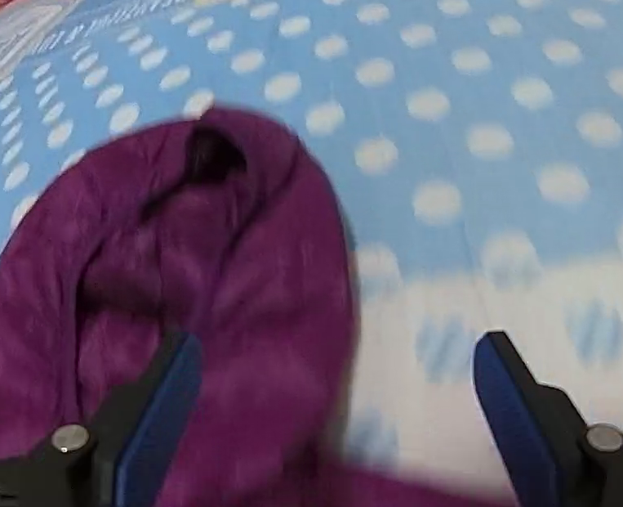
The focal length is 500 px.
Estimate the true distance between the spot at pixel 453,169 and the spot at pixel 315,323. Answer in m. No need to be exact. 0.13 m
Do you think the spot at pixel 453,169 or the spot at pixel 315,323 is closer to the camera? The spot at pixel 315,323
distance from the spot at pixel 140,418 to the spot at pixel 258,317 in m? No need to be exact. 0.15 m
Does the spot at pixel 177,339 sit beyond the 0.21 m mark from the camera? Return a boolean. False
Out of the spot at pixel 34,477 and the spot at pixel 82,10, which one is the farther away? The spot at pixel 82,10
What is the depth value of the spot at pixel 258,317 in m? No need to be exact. 0.23 m
